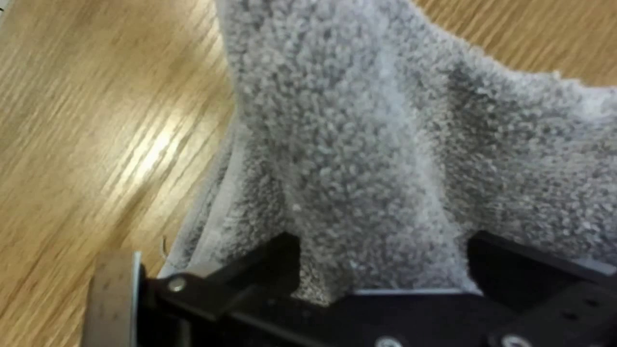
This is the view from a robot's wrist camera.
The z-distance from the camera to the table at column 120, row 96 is 14 centimetres.
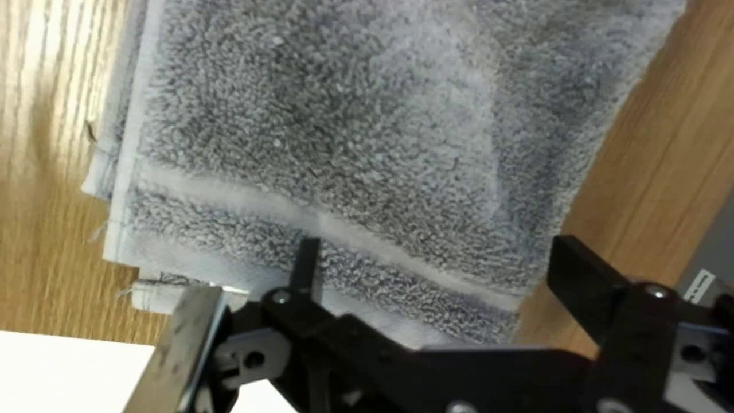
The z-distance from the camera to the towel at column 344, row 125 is 15 centimetres.
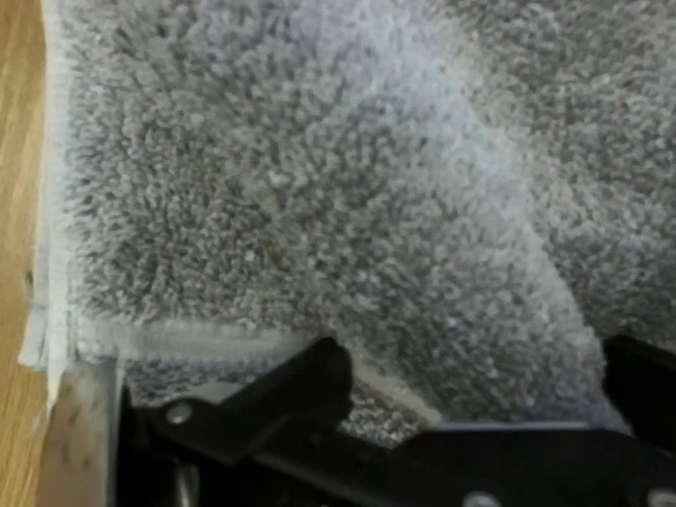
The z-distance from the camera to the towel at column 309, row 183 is 12 centimetres.
